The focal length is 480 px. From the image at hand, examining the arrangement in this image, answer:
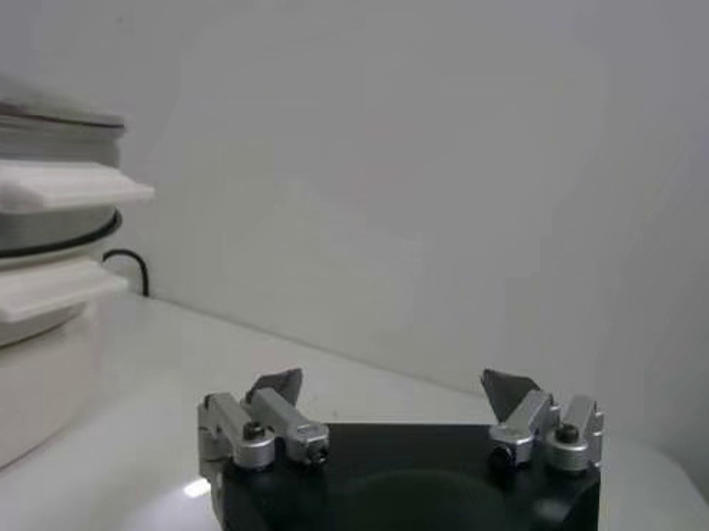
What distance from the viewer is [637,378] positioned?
492 mm

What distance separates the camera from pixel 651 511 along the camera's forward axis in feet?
1.294

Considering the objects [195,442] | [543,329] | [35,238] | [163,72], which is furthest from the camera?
[163,72]

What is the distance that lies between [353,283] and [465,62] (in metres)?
0.263

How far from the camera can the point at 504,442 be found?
0.149 m

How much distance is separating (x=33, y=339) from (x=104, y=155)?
0.123m

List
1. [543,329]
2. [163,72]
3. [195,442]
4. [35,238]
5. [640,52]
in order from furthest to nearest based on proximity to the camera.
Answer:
[163,72] > [543,329] > [640,52] > [195,442] > [35,238]

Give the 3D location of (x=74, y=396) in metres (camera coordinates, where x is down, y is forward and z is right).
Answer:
(0.093, 0.344, -0.199)

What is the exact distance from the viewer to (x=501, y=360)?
52.6 cm

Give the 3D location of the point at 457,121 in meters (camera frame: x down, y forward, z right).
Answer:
(-0.148, 0.492, 0.106)

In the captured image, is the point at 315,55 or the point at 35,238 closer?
the point at 35,238

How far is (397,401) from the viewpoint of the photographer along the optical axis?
491mm

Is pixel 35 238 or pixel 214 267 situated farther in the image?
pixel 214 267

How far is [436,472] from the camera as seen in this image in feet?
0.459

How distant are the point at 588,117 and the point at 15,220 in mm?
471

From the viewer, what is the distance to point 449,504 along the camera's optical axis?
0.125 metres

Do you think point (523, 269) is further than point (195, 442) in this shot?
Yes

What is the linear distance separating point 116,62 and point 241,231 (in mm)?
251

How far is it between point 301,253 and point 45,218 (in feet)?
1.005

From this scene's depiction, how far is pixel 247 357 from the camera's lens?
20.26 inches

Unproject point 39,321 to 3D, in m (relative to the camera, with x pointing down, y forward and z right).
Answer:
(0.034, 0.298, -0.192)

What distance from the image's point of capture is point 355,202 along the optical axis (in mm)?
536

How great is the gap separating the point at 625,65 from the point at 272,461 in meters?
0.479
